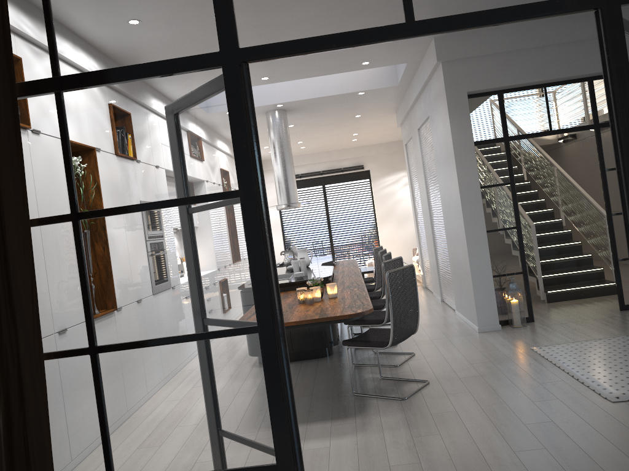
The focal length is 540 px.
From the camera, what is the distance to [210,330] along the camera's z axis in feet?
6.72

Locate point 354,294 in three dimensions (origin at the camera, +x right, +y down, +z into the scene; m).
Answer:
(0.35, 0.65, 4.87)

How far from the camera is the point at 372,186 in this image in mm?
14505

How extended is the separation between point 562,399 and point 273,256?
2.85 metres

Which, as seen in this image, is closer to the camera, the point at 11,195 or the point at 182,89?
the point at 11,195

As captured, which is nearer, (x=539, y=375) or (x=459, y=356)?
(x=539, y=375)

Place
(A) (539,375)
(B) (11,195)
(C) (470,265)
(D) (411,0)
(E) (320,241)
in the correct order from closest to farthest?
(B) (11,195)
(D) (411,0)
(A) (539,375)
(C) (470,265)
(E) (320,241)

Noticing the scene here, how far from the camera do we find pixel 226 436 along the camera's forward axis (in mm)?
2046

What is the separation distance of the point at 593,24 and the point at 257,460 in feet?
19.6

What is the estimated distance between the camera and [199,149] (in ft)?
6.73

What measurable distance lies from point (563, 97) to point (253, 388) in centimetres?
561

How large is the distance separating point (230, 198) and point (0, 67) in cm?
85

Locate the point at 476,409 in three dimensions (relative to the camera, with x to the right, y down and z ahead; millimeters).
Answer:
(1152, 1336, 3862)

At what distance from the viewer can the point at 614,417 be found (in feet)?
11.2

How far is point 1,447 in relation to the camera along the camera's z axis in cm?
169

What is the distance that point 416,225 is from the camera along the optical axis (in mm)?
10150

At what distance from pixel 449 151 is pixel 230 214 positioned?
478 centimetres

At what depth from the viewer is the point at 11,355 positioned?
5.75 ft

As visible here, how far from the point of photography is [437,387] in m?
4.45

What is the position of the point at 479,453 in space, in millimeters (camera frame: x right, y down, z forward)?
(963, 1359, 3180)

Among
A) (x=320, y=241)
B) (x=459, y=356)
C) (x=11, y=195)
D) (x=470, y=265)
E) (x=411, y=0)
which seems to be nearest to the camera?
(x=11, y=195)

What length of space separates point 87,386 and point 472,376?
3.41 metres

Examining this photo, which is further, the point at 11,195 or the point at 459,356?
the point at 459,356
